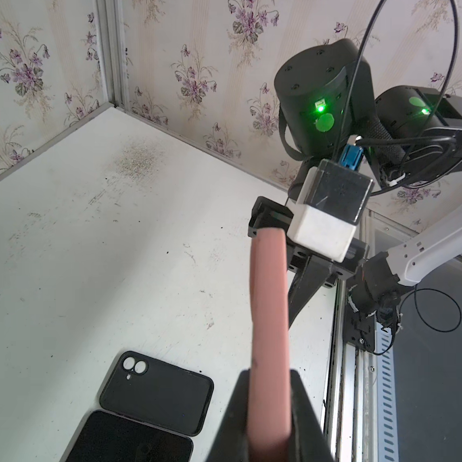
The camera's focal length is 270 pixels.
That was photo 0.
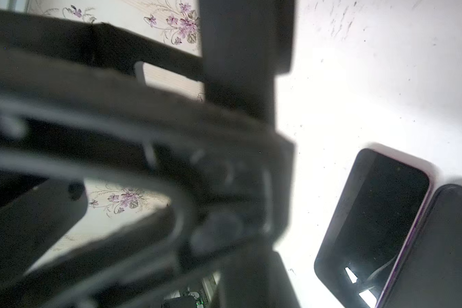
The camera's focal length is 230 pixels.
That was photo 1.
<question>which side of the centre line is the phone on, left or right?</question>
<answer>right</answer>
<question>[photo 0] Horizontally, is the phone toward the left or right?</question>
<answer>left</answer>
